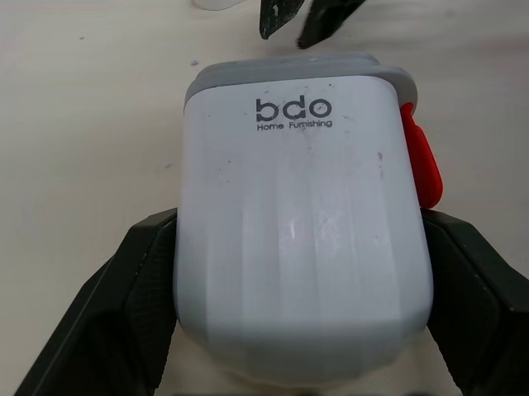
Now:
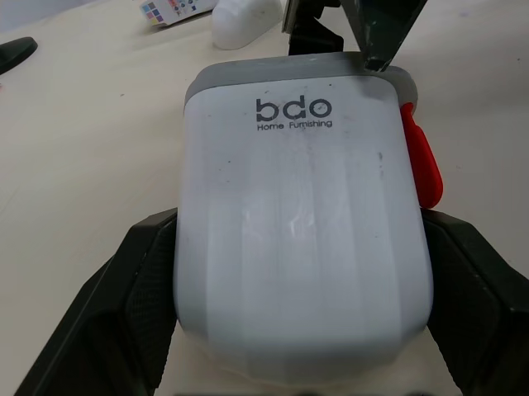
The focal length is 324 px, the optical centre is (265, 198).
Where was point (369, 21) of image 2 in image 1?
moved
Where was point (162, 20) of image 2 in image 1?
out of view
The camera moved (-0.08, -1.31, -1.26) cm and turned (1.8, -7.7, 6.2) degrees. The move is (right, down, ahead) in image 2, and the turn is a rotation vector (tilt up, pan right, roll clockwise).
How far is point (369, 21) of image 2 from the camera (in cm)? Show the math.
Match in image 1: it moved, so can't triangulate
Estimated depth ≈ 8.0 cm
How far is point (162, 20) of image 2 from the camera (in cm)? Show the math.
Match in image 1: out of view, so can't triangulate
Estimated depth ≈ 32.6 cm
